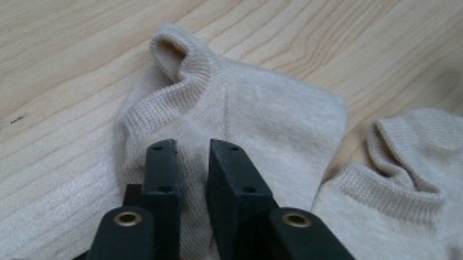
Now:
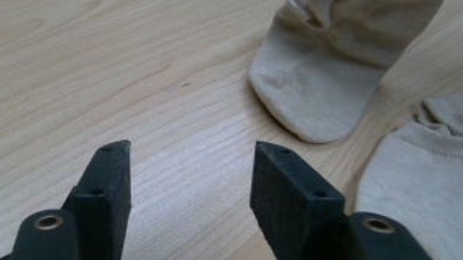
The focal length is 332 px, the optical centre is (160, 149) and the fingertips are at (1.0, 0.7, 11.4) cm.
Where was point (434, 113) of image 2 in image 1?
[391, 146]
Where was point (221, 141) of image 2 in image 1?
[59, 222]
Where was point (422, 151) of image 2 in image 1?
[372, 213]
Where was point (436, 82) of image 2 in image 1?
[394, 84]
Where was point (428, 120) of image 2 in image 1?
[383, 156]
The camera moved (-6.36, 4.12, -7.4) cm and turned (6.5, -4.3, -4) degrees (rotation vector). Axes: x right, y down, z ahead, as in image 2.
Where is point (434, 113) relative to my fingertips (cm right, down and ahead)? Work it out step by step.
In image 1: (391, 146)
Lens distortion: small
With the camera's turn undone = (391, 146) rotated by (-6.5, 4.3, 4) degrees = (431, 203)
Disparity in y = 203 - 113 = 90 px
Pixels from centre = 203 - 149 = 54 px
Depth = (focal length * move down - pixels from centre * move ahead) / disparity = (332 * 4.12 - 54 * (-7.4)) / 90 = (1367.84 - (-399.6)) / 90 = 1767.44 / 90 = 19.6 cm
Right of the camera: about 16.4 cm
Down from the camera: about -2.2 cm
Offset = (right, down, depth) - fingertips = (16.4, -2.2, 19.6) - (1.0, 0.7, 11.4) = (15.4, -2.9, 8.2) cm
Would the fingertips close on that exact spot? no
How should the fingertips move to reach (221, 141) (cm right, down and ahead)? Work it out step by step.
In image 1: (59, 222)
Lens distortion: small
With the camera's turn undone = (59, 222) rotated by (-6.5, 4.3, 4) degrees = (77, 254)
Disparity in x = 77 - 221 = -144 px
Pixels from centre = 77 - 160 = -83 px
Depth = (focal length * move right - pixels from centre * move ahead) / disparity = (332 * (-6.36) - (-83) * (-7.4)) / (-144) = (-2111.52 - 614.2) / (-144) = -2725.72 / (-144) = 18.9 cm
Right of the camera = (x - centre x) * depth / focal length = (221 - 160) * 18.9 / 332 = 3.5 cm
Down from the camera = (y - centre y) * depth / focal length = (141 - 149) * 18.9 / 332 = -0.5 cm
Offset = (right, down, depth) - fingertips = (3.5, -0.5, 18.9) - (1.0, 0.7, 11.4) = (2.5, -1.2, 7.5) cm
Would the fingertips close on that exact spot? no
